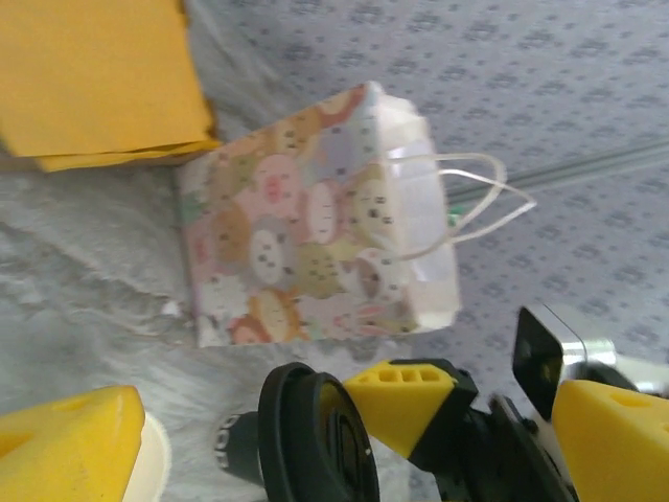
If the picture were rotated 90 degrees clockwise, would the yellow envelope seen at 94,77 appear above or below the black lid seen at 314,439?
above
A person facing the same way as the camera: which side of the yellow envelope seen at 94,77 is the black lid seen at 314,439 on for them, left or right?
right
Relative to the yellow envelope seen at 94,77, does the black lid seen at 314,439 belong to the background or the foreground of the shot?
the foreground
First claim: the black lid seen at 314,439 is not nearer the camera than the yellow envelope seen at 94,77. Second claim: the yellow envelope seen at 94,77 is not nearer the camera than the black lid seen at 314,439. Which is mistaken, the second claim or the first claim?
the first claim
